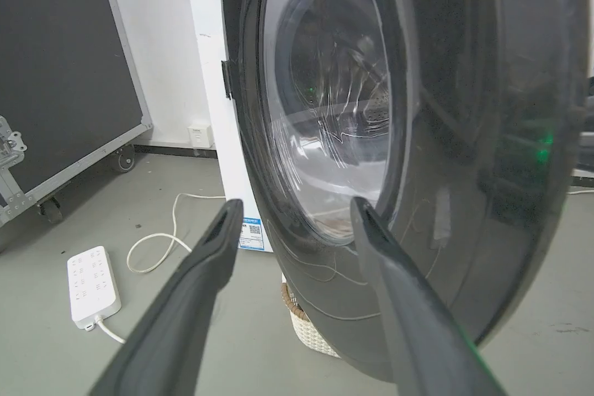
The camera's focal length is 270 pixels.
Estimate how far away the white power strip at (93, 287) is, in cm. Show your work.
Physical span ≈ 10.4 cm
Opposite edges: (69, 294), (114, 282)
Span in pixels = √((114 - 69)² + (294 - 282)²) = 47 px
Distance from the camera = focal length · physical span / span in pixels = 270 · 10.4 / 47 = 59.7 cm
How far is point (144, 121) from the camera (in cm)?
118.5
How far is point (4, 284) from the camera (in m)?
0.682
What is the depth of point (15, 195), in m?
0.698
